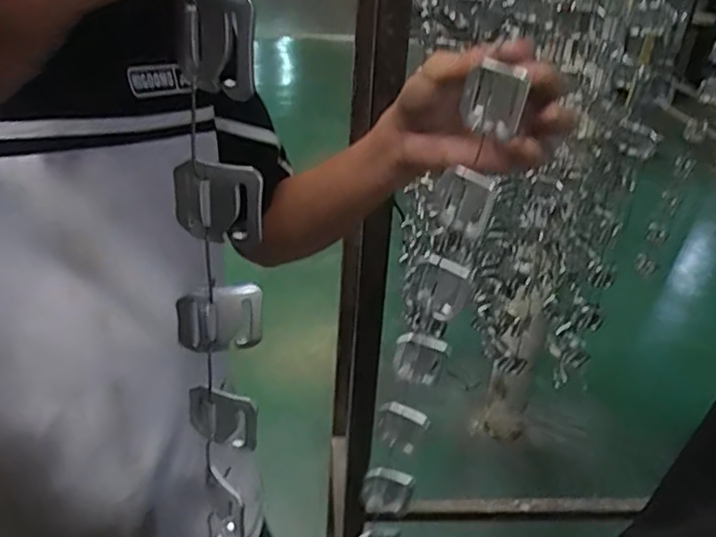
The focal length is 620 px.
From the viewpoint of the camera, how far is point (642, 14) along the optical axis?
2.382 feet

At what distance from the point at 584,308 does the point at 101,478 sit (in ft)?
2.10

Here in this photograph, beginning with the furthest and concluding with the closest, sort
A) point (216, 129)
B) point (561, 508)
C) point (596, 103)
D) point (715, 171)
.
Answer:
1. point (561, 508)
2. point (715, 171)
3. point (596, 103)
4. point (216, 129)

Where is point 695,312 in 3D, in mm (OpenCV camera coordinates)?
(1113, 145, 2033)

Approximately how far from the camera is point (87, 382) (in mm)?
456

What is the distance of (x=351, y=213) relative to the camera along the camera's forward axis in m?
0.52

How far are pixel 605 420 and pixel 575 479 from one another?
295 millimetres

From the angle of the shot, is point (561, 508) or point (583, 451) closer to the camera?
point (561, 508)

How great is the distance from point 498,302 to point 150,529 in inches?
21.91

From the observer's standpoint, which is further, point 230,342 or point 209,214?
point 230,342

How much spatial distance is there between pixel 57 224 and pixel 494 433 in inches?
66.00

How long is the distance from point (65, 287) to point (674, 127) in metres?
0.96

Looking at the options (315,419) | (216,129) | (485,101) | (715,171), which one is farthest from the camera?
(315,419)

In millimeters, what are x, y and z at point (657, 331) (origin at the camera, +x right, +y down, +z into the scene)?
(1024, 214, 2104)

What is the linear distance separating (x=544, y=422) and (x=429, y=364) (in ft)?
1.83

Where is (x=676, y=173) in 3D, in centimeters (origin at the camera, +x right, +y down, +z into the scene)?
(54.6, -16.2, 105.6)

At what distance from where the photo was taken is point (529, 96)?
362 millimetres

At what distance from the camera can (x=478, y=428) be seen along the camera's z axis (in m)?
1.87

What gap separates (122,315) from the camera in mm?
461

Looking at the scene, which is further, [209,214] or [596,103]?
[596,103]

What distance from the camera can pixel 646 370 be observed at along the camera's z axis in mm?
2101

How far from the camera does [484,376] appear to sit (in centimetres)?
181.8

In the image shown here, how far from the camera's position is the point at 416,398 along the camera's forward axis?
1.81 m
